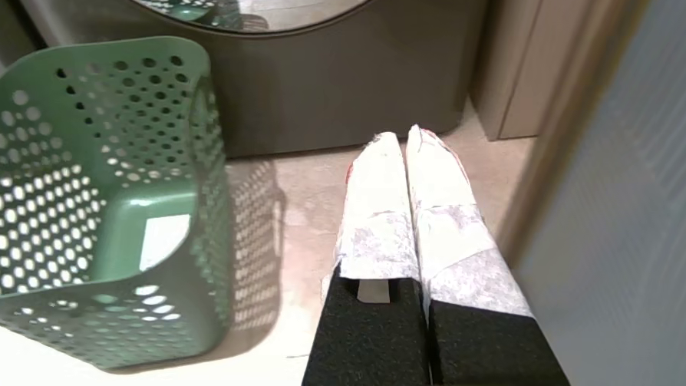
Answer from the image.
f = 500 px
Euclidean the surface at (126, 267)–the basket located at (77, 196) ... 0.138 meters
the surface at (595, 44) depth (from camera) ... 0.400 meters
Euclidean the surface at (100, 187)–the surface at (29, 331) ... 0.354 meters
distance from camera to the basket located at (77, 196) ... 0.806 meters
